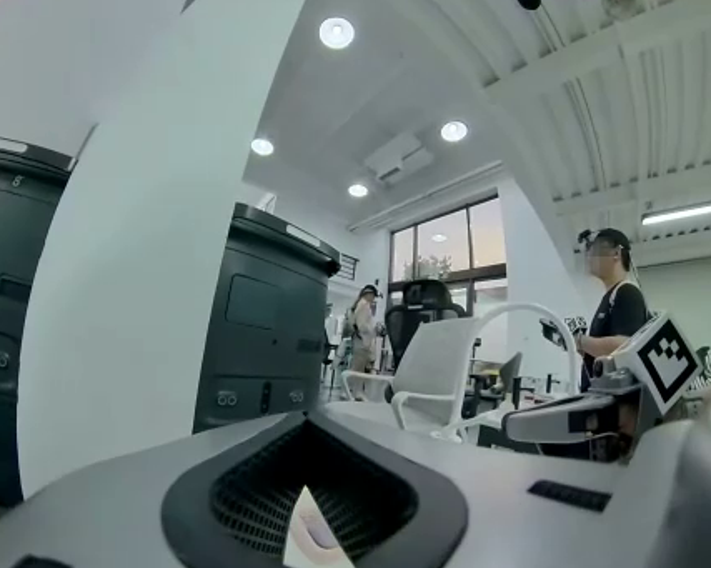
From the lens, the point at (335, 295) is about 7.11 meters away.
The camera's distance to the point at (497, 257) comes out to 5.49 meters.
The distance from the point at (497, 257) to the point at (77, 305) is 6.39 meters.
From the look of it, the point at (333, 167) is 5.71 meters from the camera.
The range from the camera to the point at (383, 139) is 4.97 meters.
